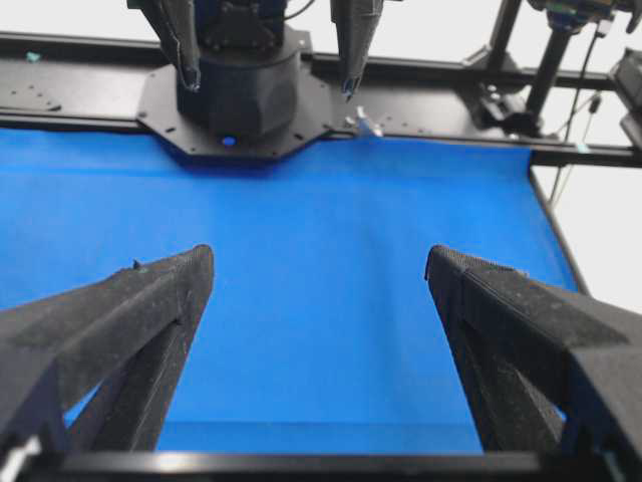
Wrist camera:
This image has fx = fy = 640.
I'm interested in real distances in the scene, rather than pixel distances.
The spot at pixel (x=71, y=403) lies at a distance from the spot at pixel (x=229, y=160) of about 53.2 cm.
The segment joining the spot at pixel (x=110, y=295) and the spot at pixel (x=243, y=106) has a length of 51.4 cm.
The spot at pixel (x=71, y=403) lies at roughly 9.4 cm from the camera.
From the camera's viewpoint, the farther of the spot at pixel (x=110, y=295) and the spot at pixel (x=229, y=160) is the spot at pixel (x=229, y=160).
